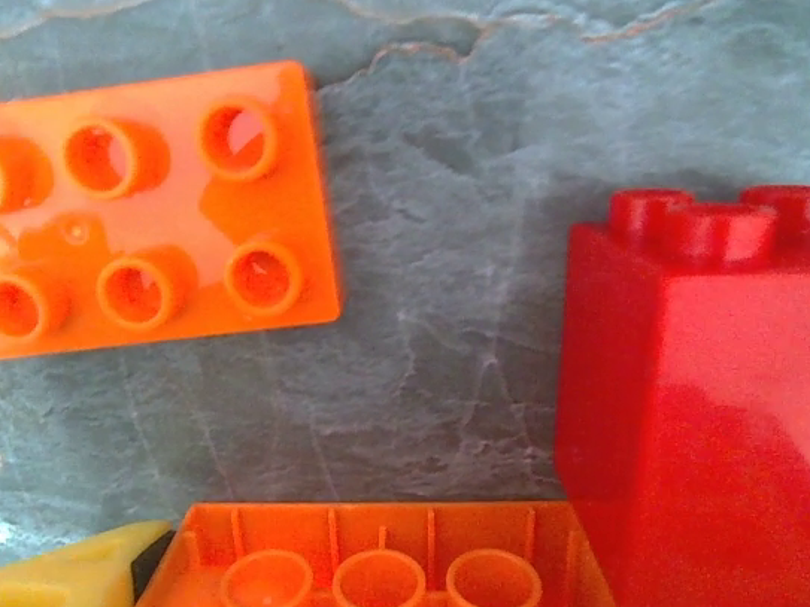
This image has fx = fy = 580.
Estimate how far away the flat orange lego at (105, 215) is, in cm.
7.1
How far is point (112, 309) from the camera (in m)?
0.072
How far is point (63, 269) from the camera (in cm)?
7.4
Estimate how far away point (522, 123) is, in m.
0.076
